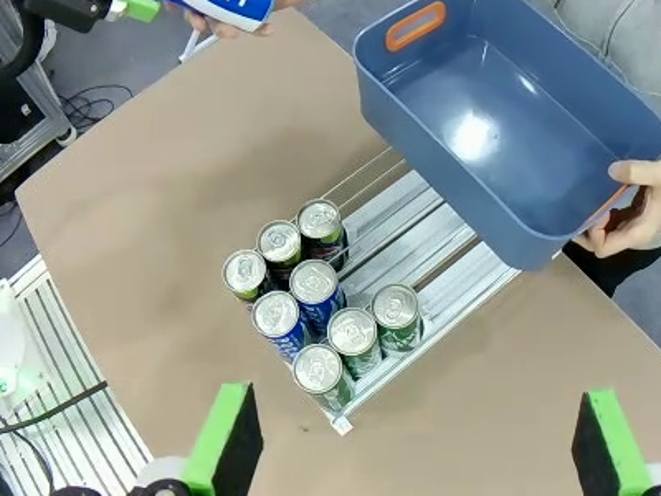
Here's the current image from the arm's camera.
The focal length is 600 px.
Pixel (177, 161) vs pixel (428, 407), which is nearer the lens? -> Pixel (428, 407).
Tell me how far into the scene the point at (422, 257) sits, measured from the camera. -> Approximately 30.8 inches.
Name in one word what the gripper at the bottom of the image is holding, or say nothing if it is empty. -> Nothing
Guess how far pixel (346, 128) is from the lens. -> Approximately 35.0 inches.
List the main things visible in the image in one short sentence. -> Eight drink cans on a metal rack, a blue bin with orange handles, a brown tabletop, people's hands, cables and green-and-black gripper fingers are visible.
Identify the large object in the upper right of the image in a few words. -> A blue plastic bin
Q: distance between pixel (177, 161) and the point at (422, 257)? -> Approximately 16.3 inches.
